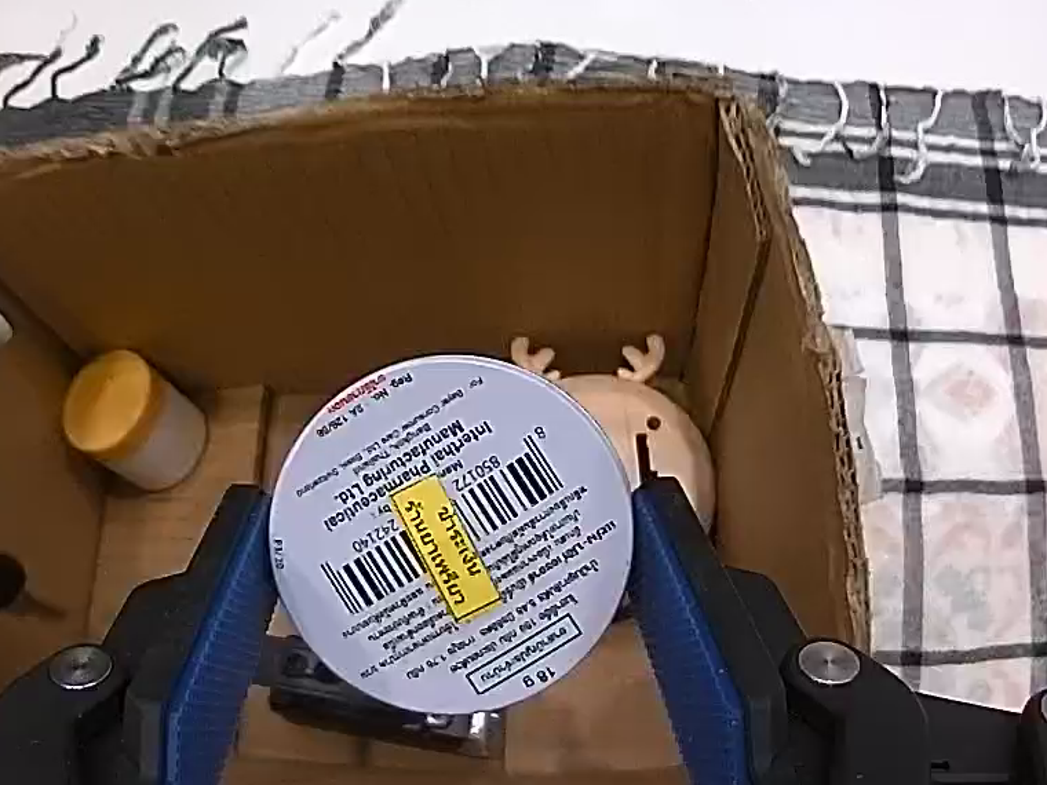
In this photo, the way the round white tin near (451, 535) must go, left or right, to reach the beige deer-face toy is right.
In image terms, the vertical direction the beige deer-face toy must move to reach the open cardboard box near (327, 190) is up.
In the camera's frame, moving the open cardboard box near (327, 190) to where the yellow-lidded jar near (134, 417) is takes 7.5 cm left, 6.8 cm down and 5.9 cm forward.
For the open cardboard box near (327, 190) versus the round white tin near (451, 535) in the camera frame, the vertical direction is up.
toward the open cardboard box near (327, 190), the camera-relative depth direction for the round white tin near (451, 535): farther
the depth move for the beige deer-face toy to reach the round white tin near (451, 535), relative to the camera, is closer
